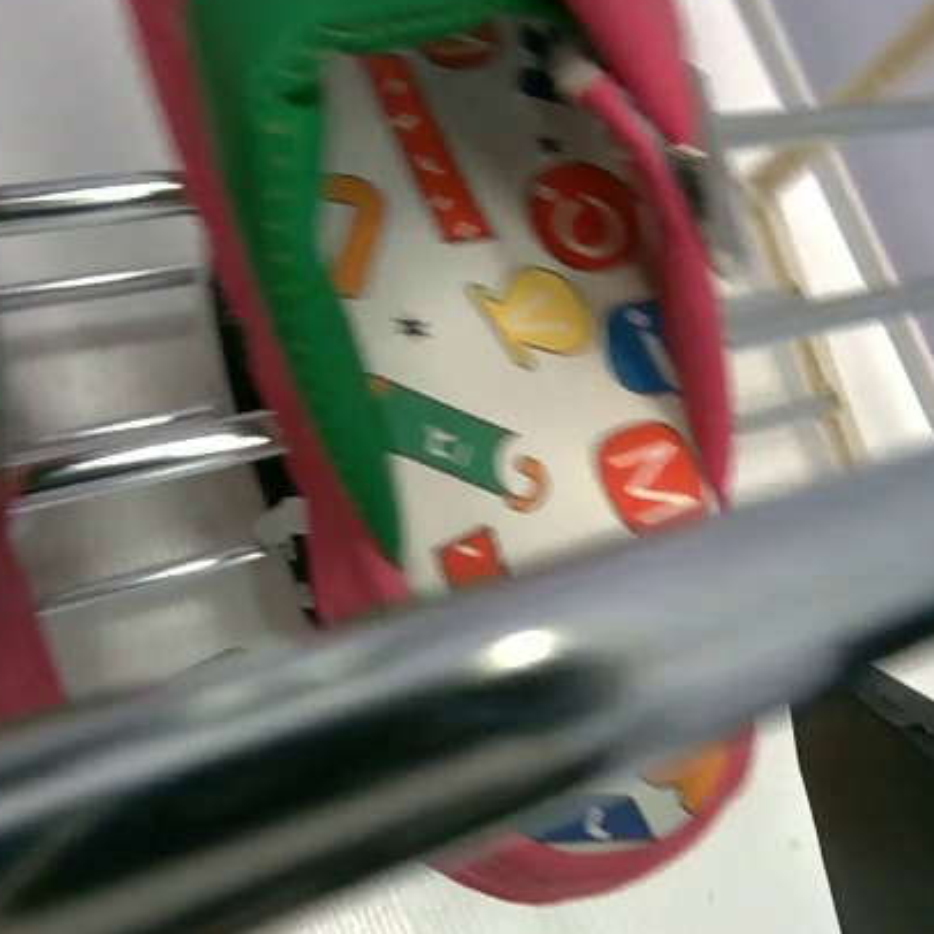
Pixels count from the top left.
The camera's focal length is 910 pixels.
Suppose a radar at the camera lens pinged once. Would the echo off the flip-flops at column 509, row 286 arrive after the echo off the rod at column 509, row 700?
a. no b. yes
b
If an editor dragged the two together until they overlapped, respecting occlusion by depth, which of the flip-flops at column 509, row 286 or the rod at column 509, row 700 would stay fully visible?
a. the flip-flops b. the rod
b
